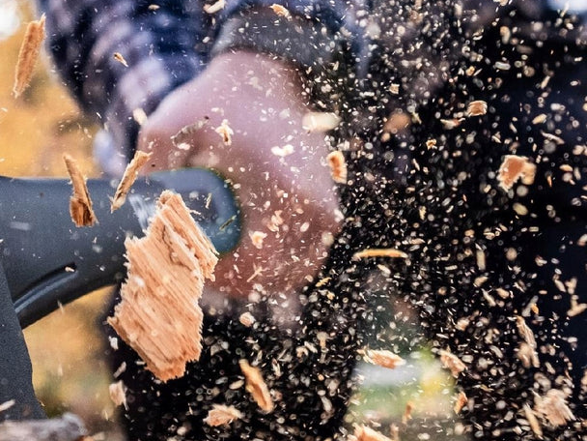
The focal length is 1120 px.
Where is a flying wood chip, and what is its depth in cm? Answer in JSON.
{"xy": [164, 289], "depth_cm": 54.7}
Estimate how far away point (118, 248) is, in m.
0.573
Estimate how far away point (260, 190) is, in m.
0.640
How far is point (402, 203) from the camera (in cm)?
78.1
